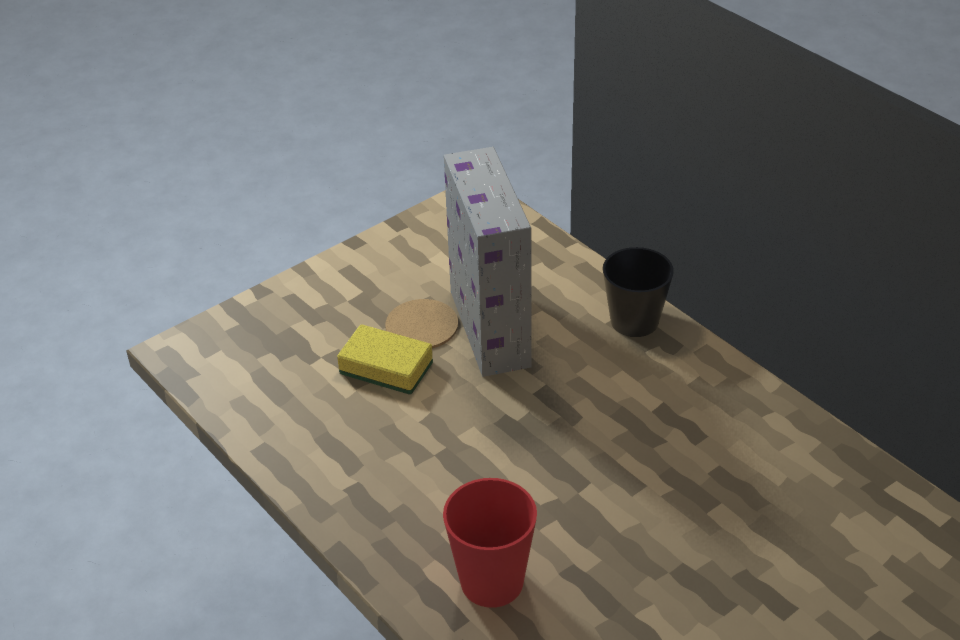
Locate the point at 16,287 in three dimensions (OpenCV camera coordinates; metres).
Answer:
(-0.934, -0.066, 2.789)

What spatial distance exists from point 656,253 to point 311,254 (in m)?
1.36

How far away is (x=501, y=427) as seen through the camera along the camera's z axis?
4.943 ft

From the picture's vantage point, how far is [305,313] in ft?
5.43

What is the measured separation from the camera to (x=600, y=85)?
1869 mm

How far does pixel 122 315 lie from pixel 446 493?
145.5 cm

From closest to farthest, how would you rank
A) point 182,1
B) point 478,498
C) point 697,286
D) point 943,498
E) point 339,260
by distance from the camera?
point 478,498
point 943,498
point 339,260
point 697,286
point 182,1

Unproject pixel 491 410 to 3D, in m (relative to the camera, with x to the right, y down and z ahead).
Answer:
(0.013, 0.100, 1.526)

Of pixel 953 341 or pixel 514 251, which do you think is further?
pixel 953 341

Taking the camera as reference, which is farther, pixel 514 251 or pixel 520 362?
pixel 520 362

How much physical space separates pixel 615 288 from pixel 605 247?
18.80 inches

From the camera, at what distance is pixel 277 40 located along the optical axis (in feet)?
11.47

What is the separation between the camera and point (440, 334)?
1616 millimetres

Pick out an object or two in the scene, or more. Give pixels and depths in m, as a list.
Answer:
- sponge (385,359): 1.549 m
- coaster (423,321): 1.634 m

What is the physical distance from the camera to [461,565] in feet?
4.24

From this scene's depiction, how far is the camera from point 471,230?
1460 millimetres

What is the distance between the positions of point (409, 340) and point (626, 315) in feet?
0.82

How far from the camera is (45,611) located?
2186 mm
